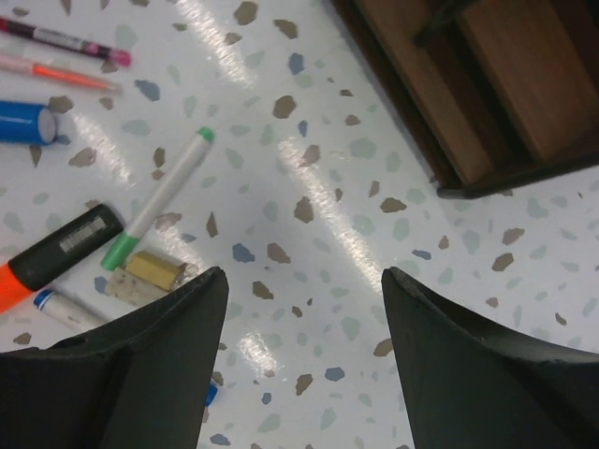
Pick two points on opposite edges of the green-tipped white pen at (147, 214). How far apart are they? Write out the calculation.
Physical span ≈ 12.3 cm
Edge pixels: (107, 269), (211, 130)
Apparent span = √((211 - 107)² + (269 - 130)²) = 174 px
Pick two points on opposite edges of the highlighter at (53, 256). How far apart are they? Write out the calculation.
Physical span ≈ 2.6 cm
Edge pixels: (43, 240), (63, 272)
Apparent span = √((63 - 43)² + (272 - 240)²) = 38 px
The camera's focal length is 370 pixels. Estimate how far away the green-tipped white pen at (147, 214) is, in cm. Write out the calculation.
Distance = focal length · physical span / apparent span = 370 · 12.3 / 174 = 26.2 cm
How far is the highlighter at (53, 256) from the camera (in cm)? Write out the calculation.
Distance = focal length · physical span / apparent span = 370 · 2.6 / 38 = 25.3 cm
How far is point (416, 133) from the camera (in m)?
0.274
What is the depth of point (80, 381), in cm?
5.4
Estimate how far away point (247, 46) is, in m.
0.264
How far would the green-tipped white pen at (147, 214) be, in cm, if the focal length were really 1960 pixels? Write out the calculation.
Distance = focal length · physical span / apparent span = 1960 · 12.3 / 174 = 138.6 cm
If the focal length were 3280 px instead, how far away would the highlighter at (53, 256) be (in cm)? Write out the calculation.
Distance = focal length · physical span / apparent span = 3280 · 2.6 / 38 = 224.4 cm
